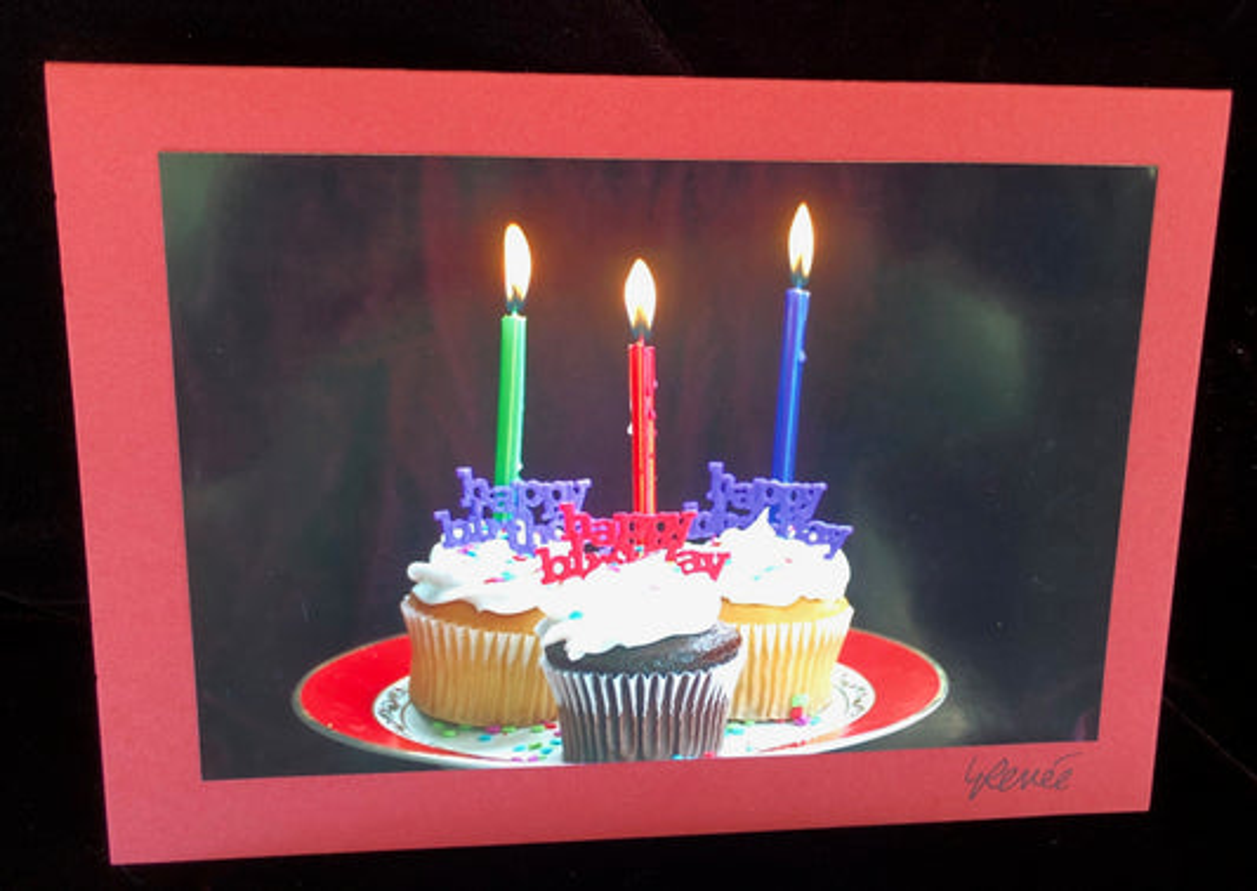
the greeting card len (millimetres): 173
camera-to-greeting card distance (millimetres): 272
